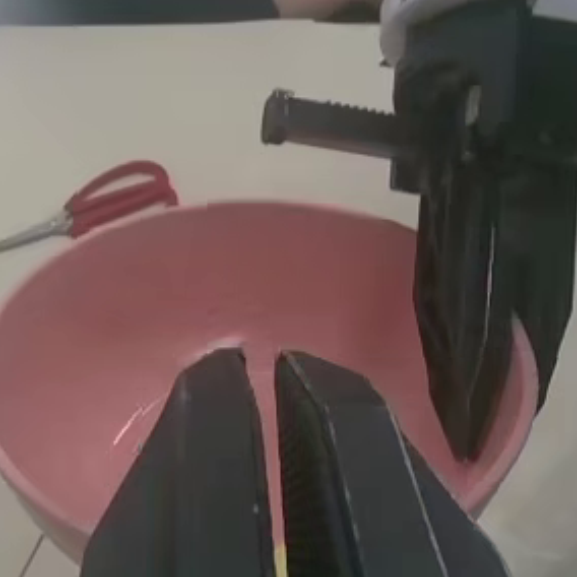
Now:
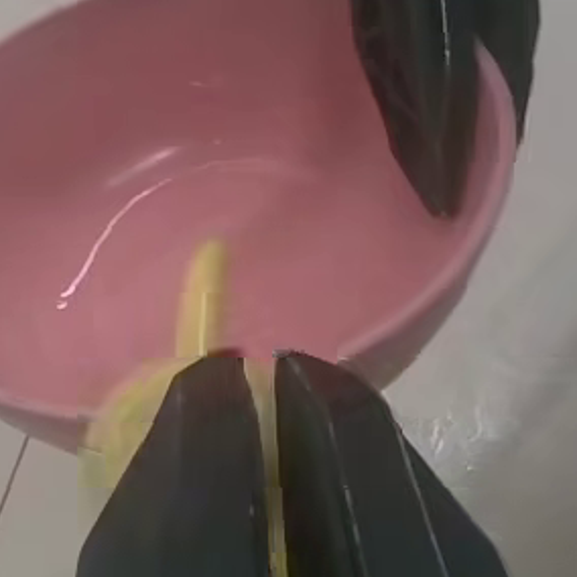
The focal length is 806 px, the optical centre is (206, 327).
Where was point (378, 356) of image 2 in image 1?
hidden
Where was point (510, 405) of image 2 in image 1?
out of view
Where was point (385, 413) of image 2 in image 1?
on the gripper
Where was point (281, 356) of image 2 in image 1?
on the gripper
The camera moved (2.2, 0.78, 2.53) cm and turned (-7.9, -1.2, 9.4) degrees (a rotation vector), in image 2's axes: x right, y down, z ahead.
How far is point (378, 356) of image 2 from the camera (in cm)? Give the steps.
Match in image 1: hidden, so can't triangulate
Depth ≈ 12.3 cm
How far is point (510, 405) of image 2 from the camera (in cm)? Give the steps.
Match in image 1: out of view, so can't triangulate
Depth ≈ 29.2 cm
